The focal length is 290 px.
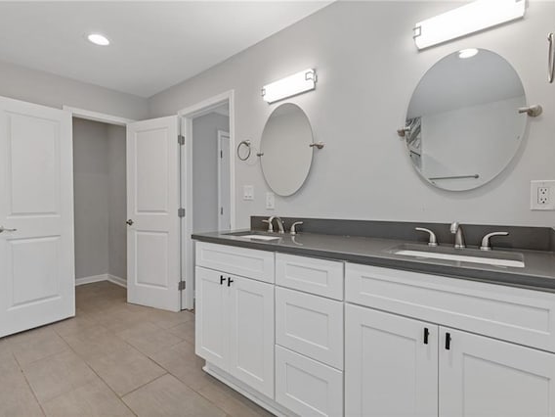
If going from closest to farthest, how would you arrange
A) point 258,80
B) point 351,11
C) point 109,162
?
point 351,11 → point 258,80 → point 109,162

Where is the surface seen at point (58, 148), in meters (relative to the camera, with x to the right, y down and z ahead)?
(-2.14, -0.59, 2.87)

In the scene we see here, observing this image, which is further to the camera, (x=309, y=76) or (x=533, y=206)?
(x=309, y=76)

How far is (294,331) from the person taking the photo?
1.42m

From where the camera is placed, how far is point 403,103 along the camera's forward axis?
1.64m

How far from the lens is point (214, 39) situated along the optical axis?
2361 mm

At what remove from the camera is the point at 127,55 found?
2.61m

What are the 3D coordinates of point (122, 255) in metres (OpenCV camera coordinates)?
(-2.20, 0.67, 4.17)

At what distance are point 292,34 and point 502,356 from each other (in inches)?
88.4

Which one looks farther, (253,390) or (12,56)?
(12,56)

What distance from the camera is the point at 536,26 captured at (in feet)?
4.17

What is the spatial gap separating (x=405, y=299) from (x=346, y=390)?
1.62 ft

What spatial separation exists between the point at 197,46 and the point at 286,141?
3.78 feet

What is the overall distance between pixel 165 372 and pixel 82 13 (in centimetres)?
251

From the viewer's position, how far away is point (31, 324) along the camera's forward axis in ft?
8.82

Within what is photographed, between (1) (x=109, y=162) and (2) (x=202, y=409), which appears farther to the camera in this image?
(1) (x=109, y=162)

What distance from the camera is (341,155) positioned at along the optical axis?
1903 millimetres

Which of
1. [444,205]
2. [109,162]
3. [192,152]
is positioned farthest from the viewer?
[109,162]

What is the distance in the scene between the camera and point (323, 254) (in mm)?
1306

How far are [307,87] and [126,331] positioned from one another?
255cm

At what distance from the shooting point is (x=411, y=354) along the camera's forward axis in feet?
3.50

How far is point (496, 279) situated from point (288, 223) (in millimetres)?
1439

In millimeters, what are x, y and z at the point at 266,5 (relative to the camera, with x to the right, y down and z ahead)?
(-75, -1354, 1955)
